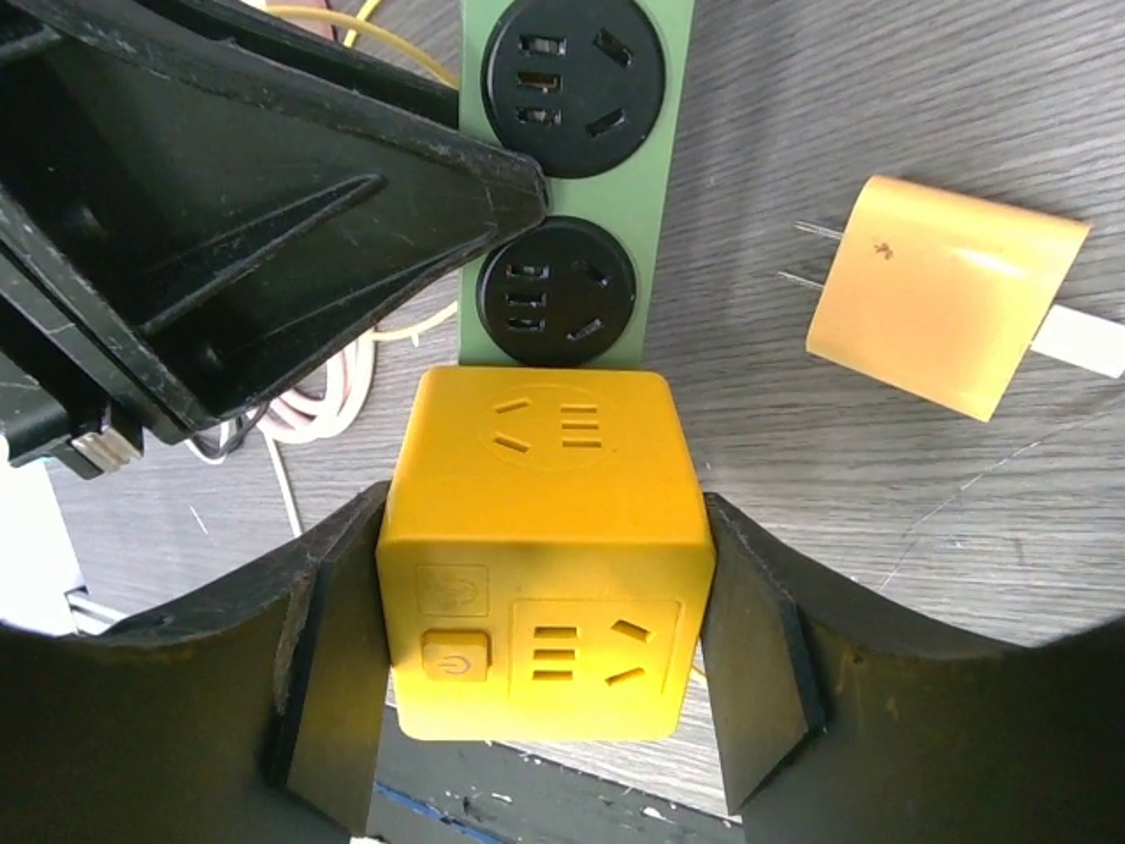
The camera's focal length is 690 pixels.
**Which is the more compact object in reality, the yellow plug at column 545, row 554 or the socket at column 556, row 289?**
The socket

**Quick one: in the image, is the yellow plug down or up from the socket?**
Down

